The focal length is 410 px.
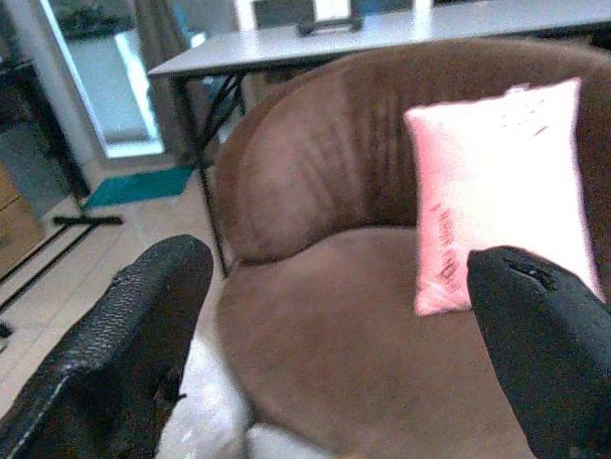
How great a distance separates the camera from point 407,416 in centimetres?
54.3

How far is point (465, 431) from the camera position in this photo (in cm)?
51.9

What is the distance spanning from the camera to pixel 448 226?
0.664 metres

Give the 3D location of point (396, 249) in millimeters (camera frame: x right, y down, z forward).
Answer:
(188, 41, 845)

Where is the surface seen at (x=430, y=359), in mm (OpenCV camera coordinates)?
(183, 190, 596)

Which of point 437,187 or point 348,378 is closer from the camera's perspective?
point 348,378

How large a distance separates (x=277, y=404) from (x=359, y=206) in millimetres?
476

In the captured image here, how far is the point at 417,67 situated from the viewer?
33.73 inches

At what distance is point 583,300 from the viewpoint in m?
0.072

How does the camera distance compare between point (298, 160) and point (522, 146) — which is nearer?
point (522, 146)

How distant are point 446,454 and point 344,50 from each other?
0.849 m

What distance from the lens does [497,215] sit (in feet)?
2.108

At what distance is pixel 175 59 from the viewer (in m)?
1.170

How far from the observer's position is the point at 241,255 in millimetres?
873

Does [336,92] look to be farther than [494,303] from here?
Yes

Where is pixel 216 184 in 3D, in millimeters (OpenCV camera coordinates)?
(-177, -90, 826)

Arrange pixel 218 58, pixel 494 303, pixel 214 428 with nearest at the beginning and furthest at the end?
pixel 494 303 < pixel 214 428 < pixel 218 58

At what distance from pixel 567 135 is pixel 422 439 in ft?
1.739

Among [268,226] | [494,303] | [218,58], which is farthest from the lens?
[218,58]

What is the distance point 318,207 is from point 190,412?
0.475 meters

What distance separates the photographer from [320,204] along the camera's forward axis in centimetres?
90.1

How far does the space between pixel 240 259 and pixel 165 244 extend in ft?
2.640

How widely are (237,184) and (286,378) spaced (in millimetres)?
380
